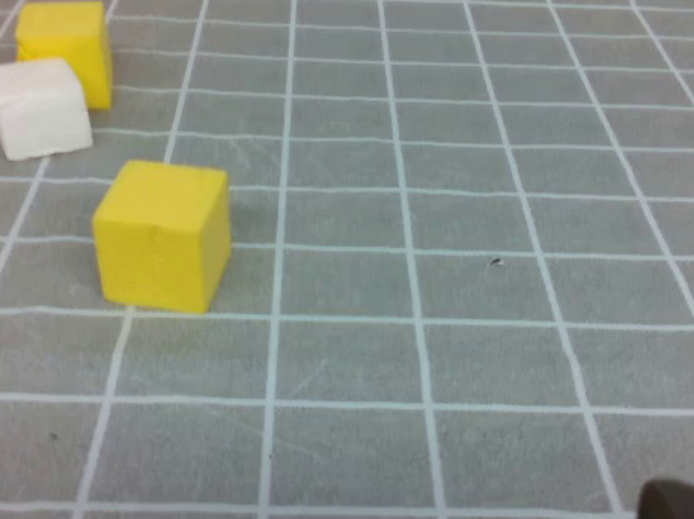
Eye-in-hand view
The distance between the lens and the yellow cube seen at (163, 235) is 11.3 inches.
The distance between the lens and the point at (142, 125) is 15.8 inches.
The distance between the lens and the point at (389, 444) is 10.4 inches.
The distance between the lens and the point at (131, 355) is 11.3 inches.
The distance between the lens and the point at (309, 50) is 18.5 inches.
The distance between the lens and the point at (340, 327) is 12.0 inches.
